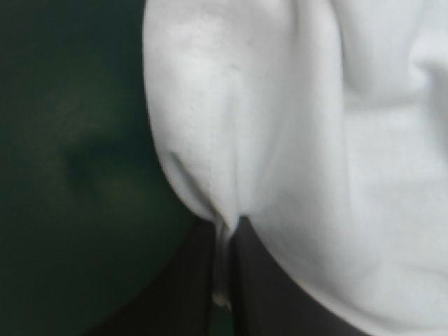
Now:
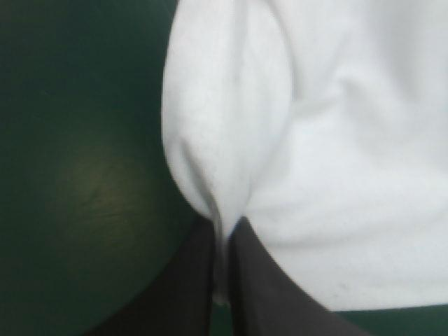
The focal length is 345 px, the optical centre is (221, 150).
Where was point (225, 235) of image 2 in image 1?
moved
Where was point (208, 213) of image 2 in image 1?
moved
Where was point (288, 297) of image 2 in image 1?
on the gripper
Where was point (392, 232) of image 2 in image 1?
out of view
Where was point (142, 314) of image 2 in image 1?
on the gripper
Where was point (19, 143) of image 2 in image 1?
out of view
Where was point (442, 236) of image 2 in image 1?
out of view
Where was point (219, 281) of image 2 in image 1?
on the gripper
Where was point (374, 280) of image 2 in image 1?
out of view
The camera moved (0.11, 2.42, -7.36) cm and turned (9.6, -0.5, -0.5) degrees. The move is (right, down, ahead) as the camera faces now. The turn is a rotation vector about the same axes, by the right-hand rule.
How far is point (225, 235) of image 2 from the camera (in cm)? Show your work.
Same point in image 1: it moved, so can't triangulate
Estimated depth ≈ 10.9 cm
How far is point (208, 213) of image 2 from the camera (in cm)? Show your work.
Same point in image 1: it moved, so can't triangulate
Estimated depth ≈ 12.0 cm
